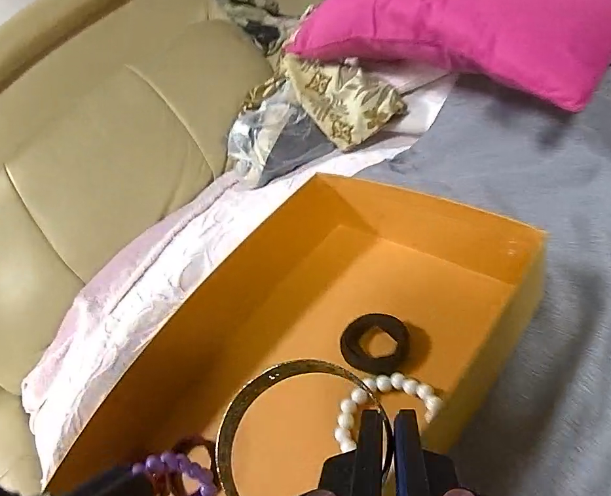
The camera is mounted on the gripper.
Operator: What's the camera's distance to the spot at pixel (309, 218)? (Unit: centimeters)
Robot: 34.4cm
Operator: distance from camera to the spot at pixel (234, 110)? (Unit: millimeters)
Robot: 590mm
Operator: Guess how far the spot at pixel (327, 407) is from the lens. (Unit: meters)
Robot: 0.240m
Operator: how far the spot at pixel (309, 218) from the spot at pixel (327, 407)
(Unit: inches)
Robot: 6.5in
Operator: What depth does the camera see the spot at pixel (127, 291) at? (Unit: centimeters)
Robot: 46.8cm
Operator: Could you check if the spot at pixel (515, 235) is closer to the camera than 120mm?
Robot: no
